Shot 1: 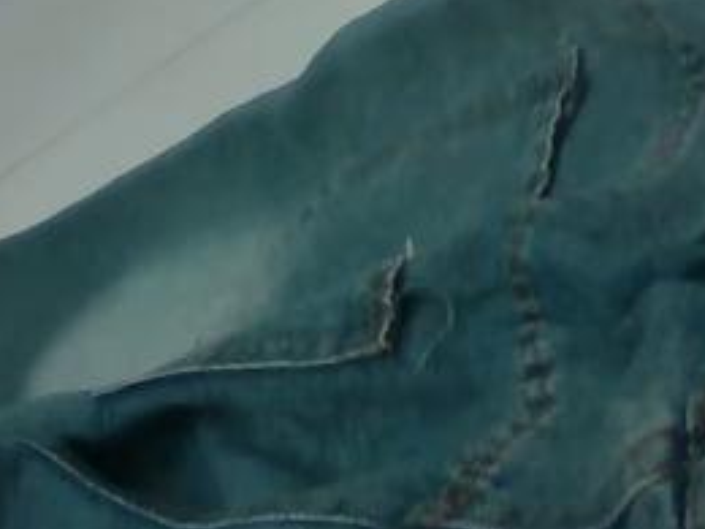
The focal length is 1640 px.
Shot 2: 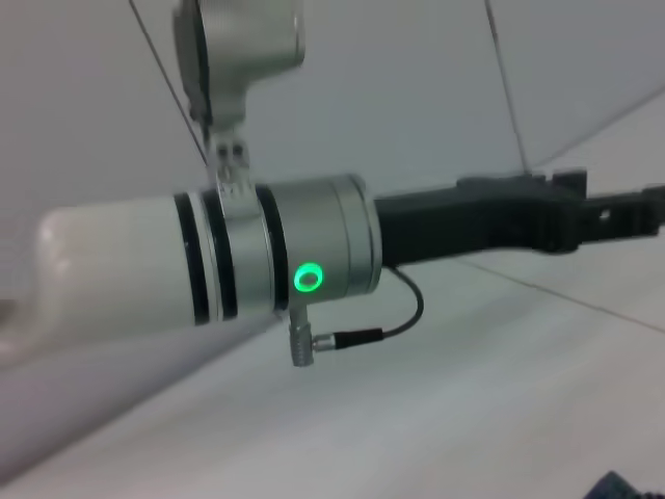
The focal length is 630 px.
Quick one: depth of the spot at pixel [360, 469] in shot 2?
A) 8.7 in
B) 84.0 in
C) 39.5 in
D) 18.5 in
D

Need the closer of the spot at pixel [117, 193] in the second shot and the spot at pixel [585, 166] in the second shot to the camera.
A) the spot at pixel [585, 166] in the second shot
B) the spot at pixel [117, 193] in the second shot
B

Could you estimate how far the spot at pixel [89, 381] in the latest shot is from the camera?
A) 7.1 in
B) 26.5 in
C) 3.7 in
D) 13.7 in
B

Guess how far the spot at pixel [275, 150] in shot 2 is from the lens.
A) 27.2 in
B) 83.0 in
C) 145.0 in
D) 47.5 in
A

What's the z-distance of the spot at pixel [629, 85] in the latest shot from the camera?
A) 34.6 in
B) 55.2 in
A

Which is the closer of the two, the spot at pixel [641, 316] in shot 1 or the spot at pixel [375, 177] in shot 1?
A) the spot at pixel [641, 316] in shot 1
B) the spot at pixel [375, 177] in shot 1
A

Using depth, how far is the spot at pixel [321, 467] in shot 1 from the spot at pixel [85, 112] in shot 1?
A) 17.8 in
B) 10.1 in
A

